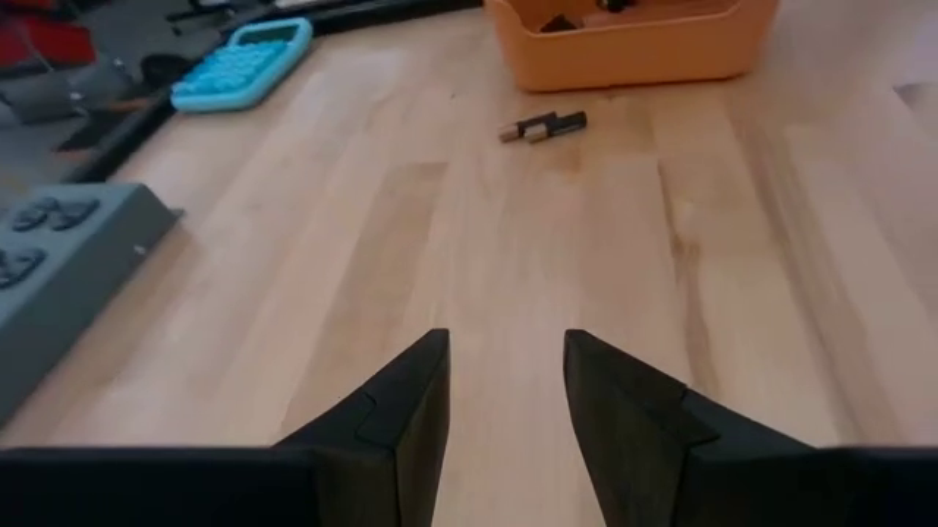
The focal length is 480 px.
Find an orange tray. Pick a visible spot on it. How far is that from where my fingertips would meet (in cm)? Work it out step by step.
Where the fingertips would meet: pixel (517, 351), depth ≈ 11.0 cm
Orange tray: pixel (669, 41), depth ≈ 31.9 cm
Ahead = object depth - fingertip depth = 31.9 - 11.0 = 20.9 cm
Right of the fingertips ≈ 12.3 cm
Down from the fingertips ≈ -17.3 cm
Total distance = √(ahead² + right² + down²) = √(20.9² + 12.3² + (-17.3)²) = 29.8 cm
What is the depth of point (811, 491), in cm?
4.1
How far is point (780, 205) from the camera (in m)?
0.25
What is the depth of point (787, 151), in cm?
27.3
